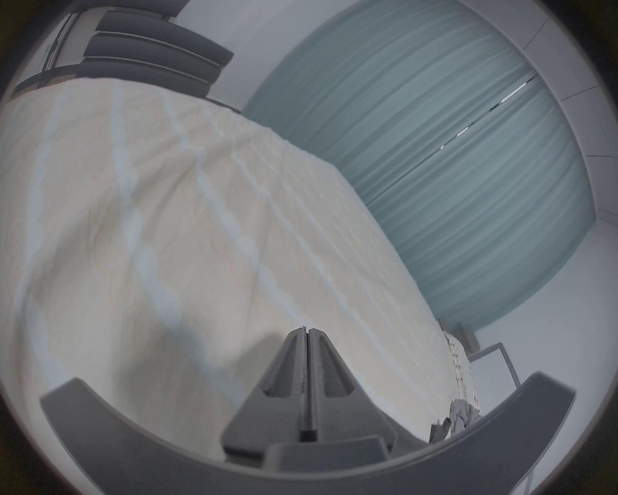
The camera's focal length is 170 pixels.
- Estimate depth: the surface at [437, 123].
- around 82.0cm
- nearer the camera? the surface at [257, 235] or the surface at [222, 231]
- the surface at [222, 231]
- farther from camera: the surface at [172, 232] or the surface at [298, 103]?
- the surface at [298, 103]
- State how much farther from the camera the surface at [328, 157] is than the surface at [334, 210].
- around 88.0cm
